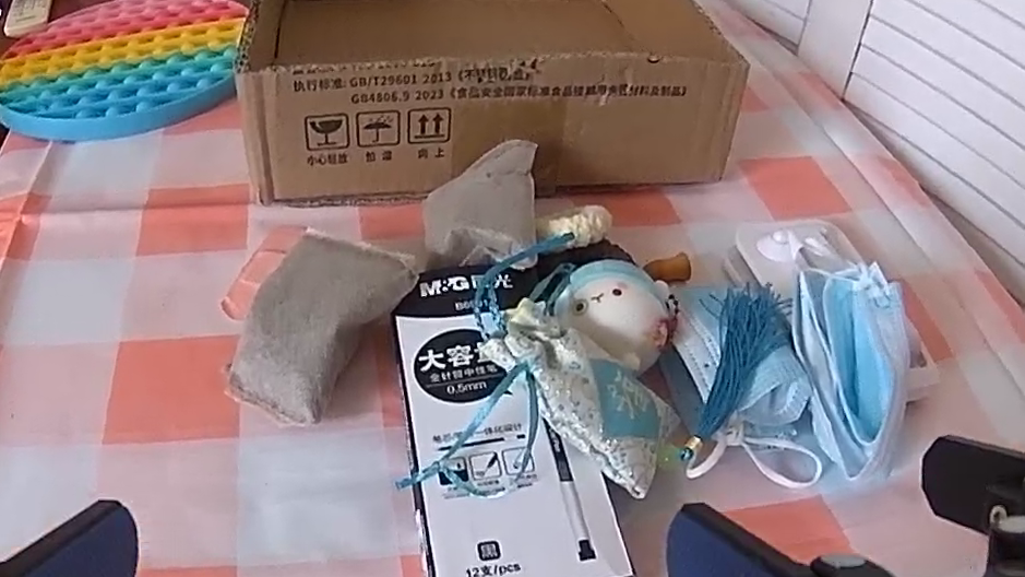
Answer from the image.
Does moving the rainbow-striped pop toy at <130, 63> leftward, as the camera sees it, eat into the gap between it and the grey pouch at <306, 319>? no
Which would a tape measure from the camera show a bigger reading for, the grey pouch at <306, 319> or the rainbow-striped pop toy at <130, 63>? the rainbow-striped pop toy
If the camera's view of one object were obstructed by the other after lining them up, which would be getting obstructed, the rainbow-striped pop toy at <130, 63> or the grey pouch at <306, 319>? the rainbow-striped pop toy
